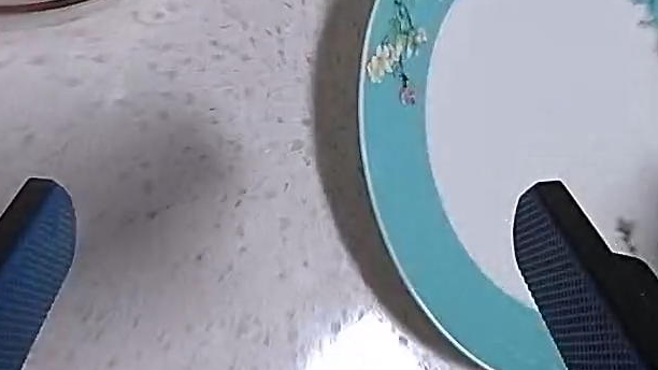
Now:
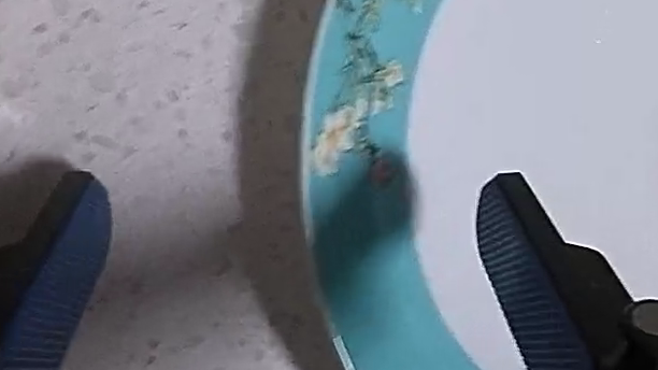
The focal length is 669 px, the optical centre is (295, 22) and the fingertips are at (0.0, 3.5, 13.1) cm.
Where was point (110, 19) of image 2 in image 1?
out of view
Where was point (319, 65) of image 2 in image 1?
[375, 18]
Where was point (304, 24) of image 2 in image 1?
out of view
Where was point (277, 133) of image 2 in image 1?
[342, 67]
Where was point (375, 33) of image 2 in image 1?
[412, 6]
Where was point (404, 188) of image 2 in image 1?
[423, 108]
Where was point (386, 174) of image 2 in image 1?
[412, 97]
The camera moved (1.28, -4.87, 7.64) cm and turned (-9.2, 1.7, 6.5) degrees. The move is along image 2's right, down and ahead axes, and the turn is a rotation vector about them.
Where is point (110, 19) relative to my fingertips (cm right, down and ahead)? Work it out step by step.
Match in image 1: out of view, so can't triangulate
Estimated depth ≈ 14.3 cm
Right of the camera = (x − centre x) × depth / focal length = (110 − 295) × 14.3 / 669 = -4.0 cm
Down from the camera = (y − centre y) × depth / focal length = (19 − 22) × 14.3 / 669 = -0.1 cm
From the fingertips = (right, down, depth) − fingertips = (-4.0, -0.1, 14.3) − (0.0, 3.5, 13.1) = (-4.0, -3.6, 1.2) cm
Between the fingers? no
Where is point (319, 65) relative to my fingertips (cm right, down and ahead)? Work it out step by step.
Match in image 1: (375, 18)
Lens distortion: small
Corrected for the turn = (375, 18) rotated by (9.2, -1.7, -6.5) degrees = (349, -98)
Disparity in y = -98 − 65 = -163 px
Pixels from centre = -98 − 22 = -120 px
Depth = (focal length × move down − pixels from centre × move ahead) / disparity = (669 × (-4.87) − (-120) × 7.64) / (-163) = (-3258.03 − (-916.8)) / (-163) = -2341.23 / (-163) = 14.4 cm
Right of the camera = (x − centre x) × depth / focal length = (319 − 295) × 14.4 / 669 = 0.5 cm
Down from the camera = (y − centre y) × depth / focal length = (65 − 22) × 14.4 / 669 = 0.9 cm
From the fingertips = (right, down, depth) − fingertips = (0.5, 0.9, 14.4) − (0.0, 3.5, 13.1) = (0.5, -2.6, 1.3) cm
Between the fingers? no
